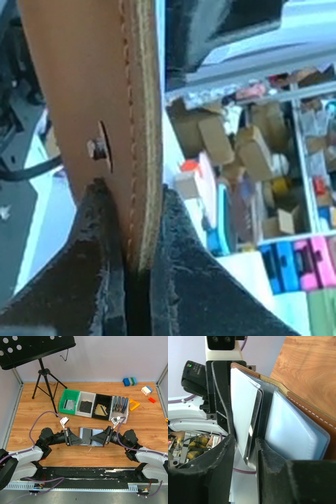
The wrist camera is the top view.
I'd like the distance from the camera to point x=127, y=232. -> 11 cm
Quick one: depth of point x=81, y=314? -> 8 cm
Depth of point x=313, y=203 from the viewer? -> 474 cm
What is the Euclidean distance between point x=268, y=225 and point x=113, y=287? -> 471 cm
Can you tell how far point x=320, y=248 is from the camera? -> 434 cm
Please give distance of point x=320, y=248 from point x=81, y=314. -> 439 cm
